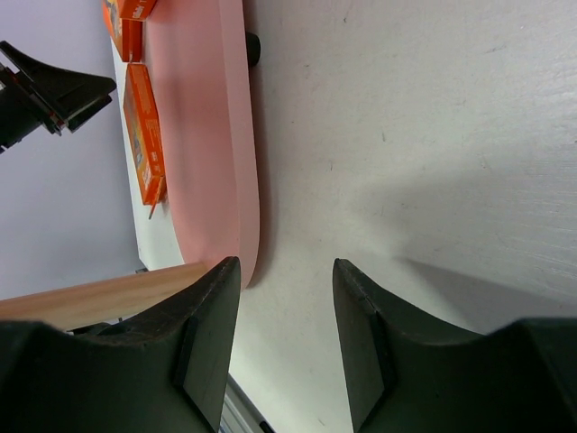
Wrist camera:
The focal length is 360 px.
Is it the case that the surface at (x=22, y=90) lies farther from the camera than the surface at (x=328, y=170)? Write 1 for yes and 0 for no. 1
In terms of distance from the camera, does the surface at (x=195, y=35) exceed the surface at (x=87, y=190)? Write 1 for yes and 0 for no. 0
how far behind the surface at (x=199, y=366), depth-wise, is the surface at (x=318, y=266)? Approximately 11.7 cm.
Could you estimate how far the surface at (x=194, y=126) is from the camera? Approximately 27.0 cm.
